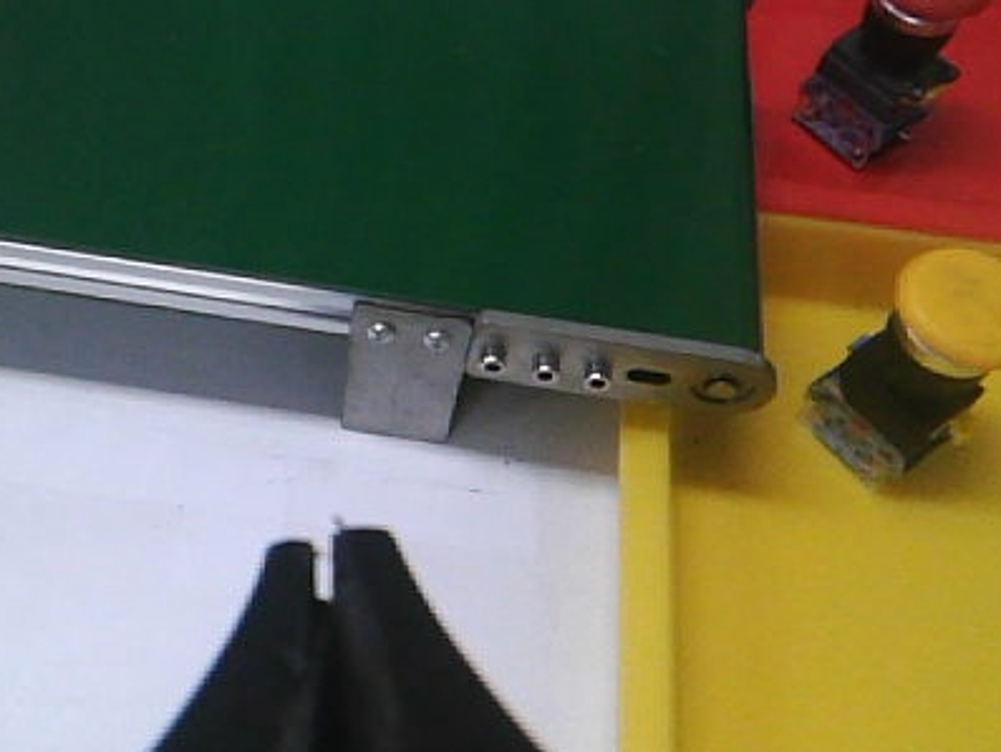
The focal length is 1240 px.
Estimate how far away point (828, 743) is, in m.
0.34
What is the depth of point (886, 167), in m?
0.45
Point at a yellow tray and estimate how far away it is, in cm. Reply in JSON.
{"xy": [878, 682], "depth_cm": 34.7}
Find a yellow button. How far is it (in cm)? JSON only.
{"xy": [969, 311], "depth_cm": 32.9}
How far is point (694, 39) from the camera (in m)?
0.39
